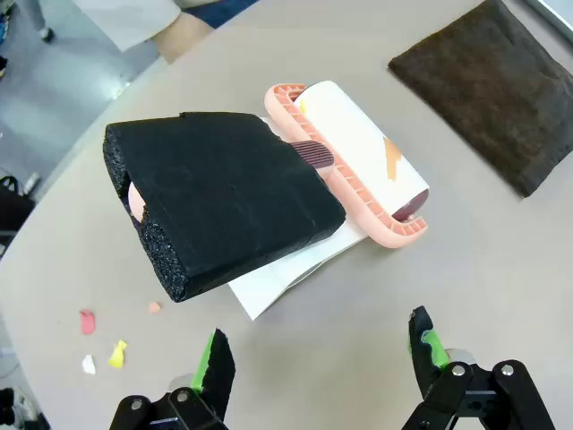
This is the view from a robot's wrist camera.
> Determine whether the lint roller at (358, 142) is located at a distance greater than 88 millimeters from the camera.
Yes.
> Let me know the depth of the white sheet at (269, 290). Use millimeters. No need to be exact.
201
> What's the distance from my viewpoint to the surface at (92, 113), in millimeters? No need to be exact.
1277
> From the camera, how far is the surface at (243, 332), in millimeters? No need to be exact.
241
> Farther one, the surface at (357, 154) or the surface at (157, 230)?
surface at (357, 154)
